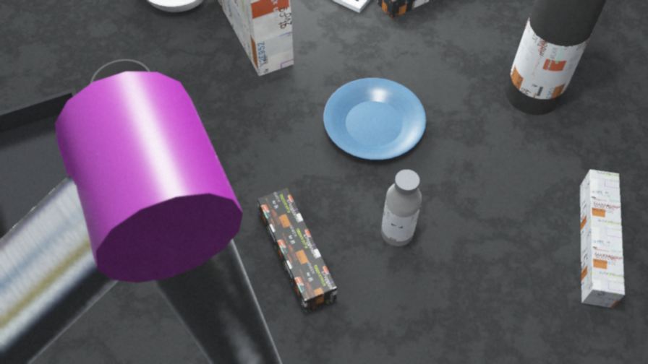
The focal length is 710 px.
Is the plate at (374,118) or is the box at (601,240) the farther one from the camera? the plate
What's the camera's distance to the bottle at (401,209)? about 90.3 centimetres
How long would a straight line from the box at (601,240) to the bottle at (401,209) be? about 27.5 centimetres
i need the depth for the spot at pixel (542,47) about 99.3 centimetres
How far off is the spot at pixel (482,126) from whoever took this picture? about 109.7 centimetres
